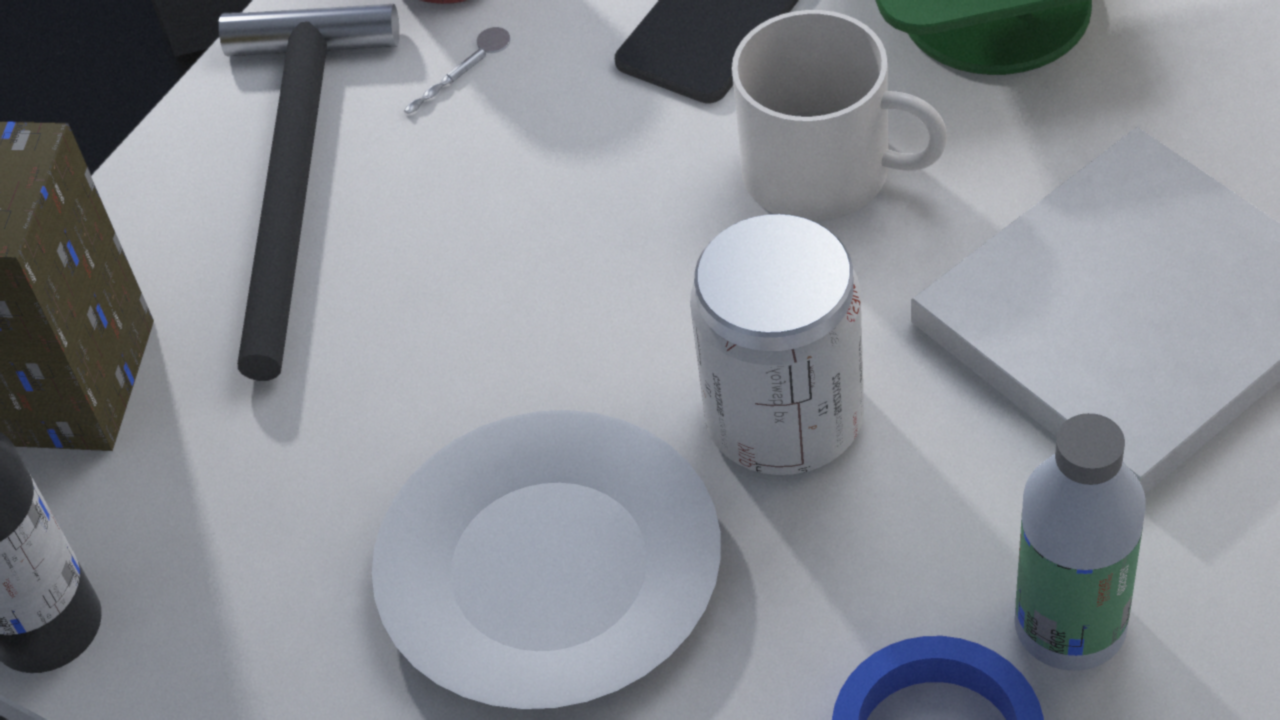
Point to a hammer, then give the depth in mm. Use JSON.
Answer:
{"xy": [291, 151], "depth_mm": 1333}

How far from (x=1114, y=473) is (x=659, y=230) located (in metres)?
0.387

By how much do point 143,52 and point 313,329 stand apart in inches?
62.33

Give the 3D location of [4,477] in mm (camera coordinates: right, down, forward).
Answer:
(-301, 56, 1055)

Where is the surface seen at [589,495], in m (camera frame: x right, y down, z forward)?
(-0.027, 0.072, 1.187)

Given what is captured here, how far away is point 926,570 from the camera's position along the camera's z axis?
3.751 ft

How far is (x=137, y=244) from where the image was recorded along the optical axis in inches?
52.48

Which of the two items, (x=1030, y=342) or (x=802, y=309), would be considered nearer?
(x=802, y=309)

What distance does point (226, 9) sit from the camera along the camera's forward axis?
2.697 meters

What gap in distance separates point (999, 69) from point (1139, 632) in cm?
38.9

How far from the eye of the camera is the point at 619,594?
1148 mm

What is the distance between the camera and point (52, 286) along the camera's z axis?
1.151 meters

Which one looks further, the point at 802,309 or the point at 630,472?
the point at 630,472

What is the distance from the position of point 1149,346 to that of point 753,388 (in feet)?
0.738

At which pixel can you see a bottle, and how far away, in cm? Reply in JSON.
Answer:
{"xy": [1079, 547], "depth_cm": 101.3}

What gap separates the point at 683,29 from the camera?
1.387 metres

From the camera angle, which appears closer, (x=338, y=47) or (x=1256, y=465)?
(x=1256, y=465)

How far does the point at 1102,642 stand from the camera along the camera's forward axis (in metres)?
1.083

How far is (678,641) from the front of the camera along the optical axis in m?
1.114
